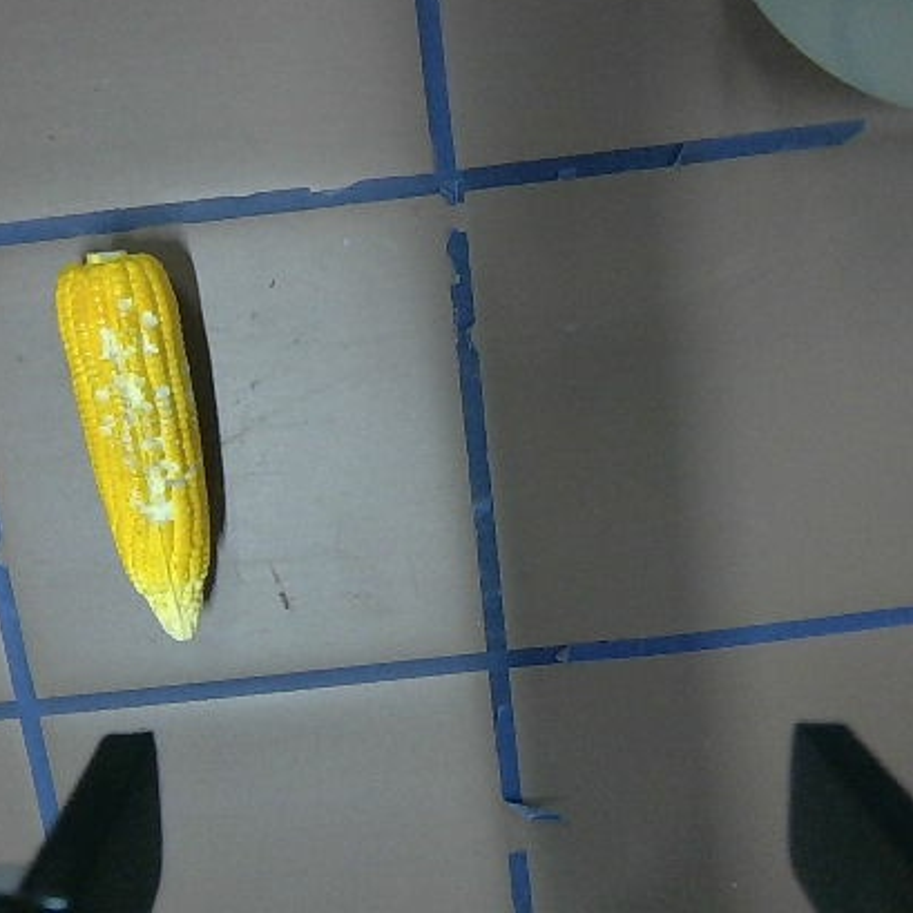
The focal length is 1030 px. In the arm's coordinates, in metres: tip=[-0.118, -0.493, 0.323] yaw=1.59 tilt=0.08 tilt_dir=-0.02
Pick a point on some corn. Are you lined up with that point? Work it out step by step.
Corn: pixel (119, 322)
Spot straight below the gripper: (418, 370)
Gap right in the picture: about -0.125 m
Gap up in the picture: about 0.032 m
Picture right, in the arm's axes = (cos(yaw), sin(yaw)) = (cos(1.59), sin(1.59)) = (-0.019, 1.000)
Picture up, in the arm's axes = (-sin(yaw), cos(yaw)) = (-1.000, -0.019)
Move = gap right * picture right + gap up * picture up = -0.125 * (-0.019, 1.000) + 0.032 * (-1.000, -0.019) = (-0.030, -0.126) m
Target = tip + move = (-0.118, -0.493) + (-0.030, -0.126) = (-0.148, -0.619) m
Length of the move = sqrt((-0.030)^2 + (-0.126)^2) = 0.130 m
Lined up (within 0.02 m)? 0.130 >= 0.02, so no
